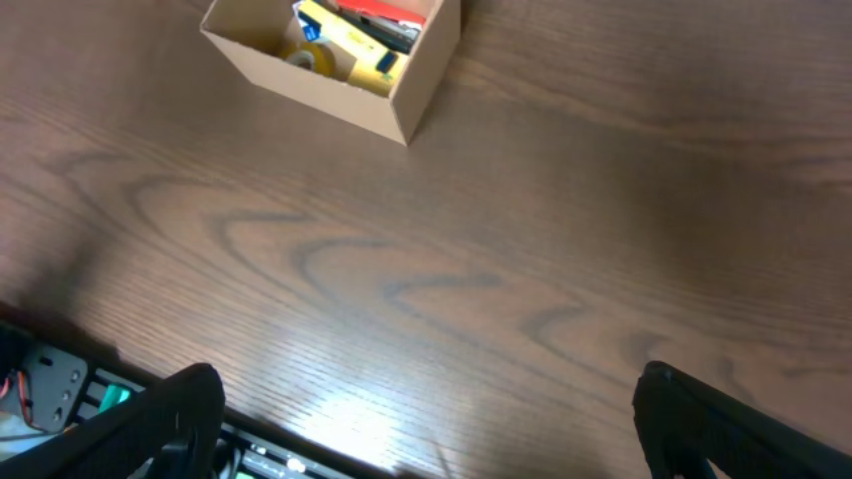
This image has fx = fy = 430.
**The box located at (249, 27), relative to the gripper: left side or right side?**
Left

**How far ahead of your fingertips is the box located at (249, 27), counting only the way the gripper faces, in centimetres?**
Approximately 39.1 centimetres

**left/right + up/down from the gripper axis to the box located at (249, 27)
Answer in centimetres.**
Left: 17.0 centimetres, up: 8.4 centimetres

